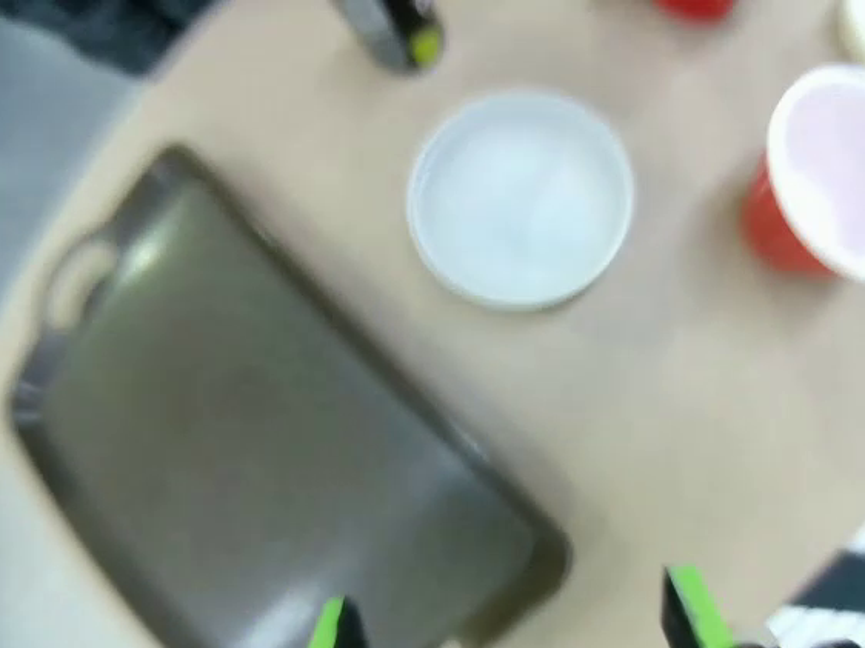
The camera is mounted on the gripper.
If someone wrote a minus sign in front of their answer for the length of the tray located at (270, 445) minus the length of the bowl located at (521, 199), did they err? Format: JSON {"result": "yes"}
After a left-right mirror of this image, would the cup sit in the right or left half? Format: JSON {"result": "left"}
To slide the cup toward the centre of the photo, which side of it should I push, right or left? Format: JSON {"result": "right"}
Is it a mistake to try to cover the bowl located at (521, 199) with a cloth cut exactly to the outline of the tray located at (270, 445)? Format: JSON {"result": "no"}
